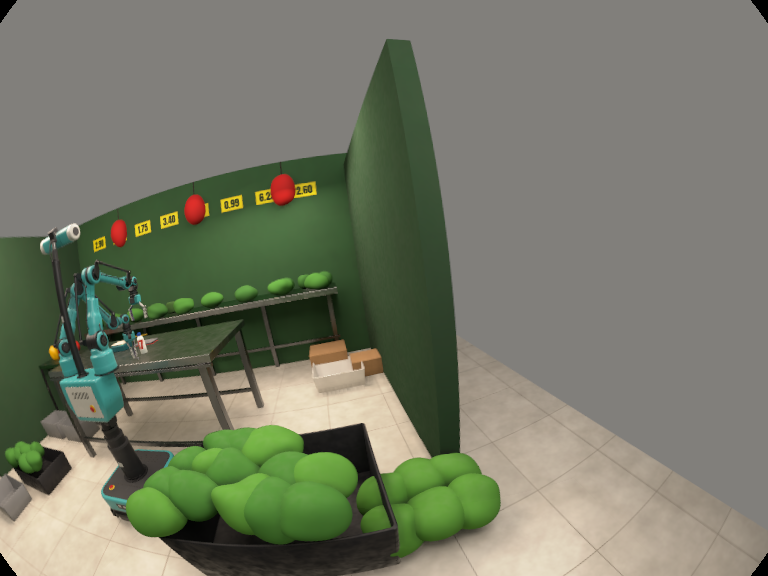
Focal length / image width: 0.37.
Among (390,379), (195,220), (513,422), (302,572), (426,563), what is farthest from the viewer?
(195,220)

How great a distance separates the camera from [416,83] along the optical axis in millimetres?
1025

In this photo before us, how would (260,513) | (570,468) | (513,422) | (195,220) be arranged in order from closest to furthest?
(260,513) → (570,468) → (513,422) → (195,220)

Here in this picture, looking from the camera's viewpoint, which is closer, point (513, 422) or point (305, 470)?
point (305, 470)

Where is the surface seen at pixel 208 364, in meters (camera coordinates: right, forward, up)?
(-1.023, 1.377, -0.446)

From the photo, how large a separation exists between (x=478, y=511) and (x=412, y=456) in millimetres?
719

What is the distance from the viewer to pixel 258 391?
7.466 feet

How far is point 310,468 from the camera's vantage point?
85.6cm

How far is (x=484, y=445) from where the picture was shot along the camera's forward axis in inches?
59.58

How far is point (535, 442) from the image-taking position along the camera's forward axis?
140.7 cm

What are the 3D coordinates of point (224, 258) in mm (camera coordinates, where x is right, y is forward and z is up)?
(-1898, 2966, 351)

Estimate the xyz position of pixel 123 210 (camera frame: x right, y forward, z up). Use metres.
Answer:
(-3.480, 2.505, 1.035)

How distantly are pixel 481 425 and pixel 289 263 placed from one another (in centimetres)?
260.9

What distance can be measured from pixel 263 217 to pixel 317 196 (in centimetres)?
68.5

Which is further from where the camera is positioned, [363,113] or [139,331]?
[139,331]

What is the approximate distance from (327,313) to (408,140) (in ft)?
8.473

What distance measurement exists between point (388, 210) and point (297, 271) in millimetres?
1974

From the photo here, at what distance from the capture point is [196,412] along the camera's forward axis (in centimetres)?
217.2

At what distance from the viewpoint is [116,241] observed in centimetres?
246.2

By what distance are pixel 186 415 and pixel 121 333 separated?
1937 millimetres

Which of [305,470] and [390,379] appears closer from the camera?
[305,470]

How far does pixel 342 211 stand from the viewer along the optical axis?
3212 mm

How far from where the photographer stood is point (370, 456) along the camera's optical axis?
120.0 centimetres
